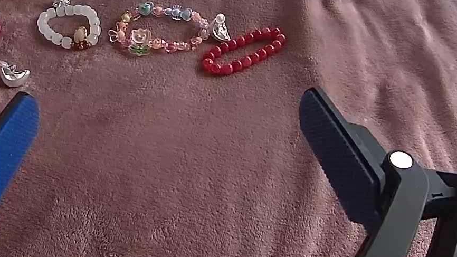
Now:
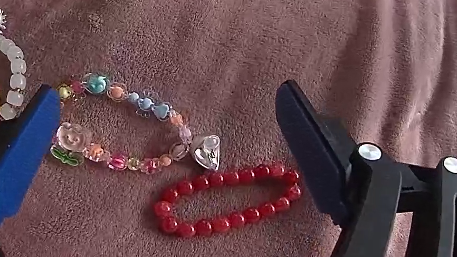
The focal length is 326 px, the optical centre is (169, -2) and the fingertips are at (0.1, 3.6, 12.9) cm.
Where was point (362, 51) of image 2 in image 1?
out of view
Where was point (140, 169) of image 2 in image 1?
[185, 48]
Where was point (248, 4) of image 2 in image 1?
out of view
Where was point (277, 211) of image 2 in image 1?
[276, 48]
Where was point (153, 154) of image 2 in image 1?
[190, 37]
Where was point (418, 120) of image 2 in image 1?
out of view
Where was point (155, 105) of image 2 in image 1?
[182, 11]
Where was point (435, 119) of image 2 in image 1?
out of view
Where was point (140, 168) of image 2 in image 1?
[185, 47]
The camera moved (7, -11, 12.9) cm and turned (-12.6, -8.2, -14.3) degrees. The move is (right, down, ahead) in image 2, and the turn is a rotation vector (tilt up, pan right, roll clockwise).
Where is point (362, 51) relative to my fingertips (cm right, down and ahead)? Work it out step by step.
Same point in image 1: out of view, so can't triangulate
Estimated depth ~ 20.6 cm
Right of the camera ~ 14.1 cm
Down from the camera ~ 3.9 cm
Offset = (right, down, depth) - fingertips = (14.1, 3.9, 20.6) - (0.1, 3.6, 12.9) = (14.0, 0.3, 7.7) cm
Between the fingers? no
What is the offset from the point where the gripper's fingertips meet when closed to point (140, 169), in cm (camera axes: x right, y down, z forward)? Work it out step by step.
Same point in image 1: (185, 48)
Lens distortion: too large to triangulate
Estimated depth ~ 16.7 cm
Right of the camera ~ -1.7 cm
Down from the camera ~ 9.8 cm
Offset = (right, down, depth) - fingertips = (-1.7, 9.8, 16.7) - (0.1, 3.6, 12.9) = (-1.8, 6.2, 3.8) cm
Between the fingers? no
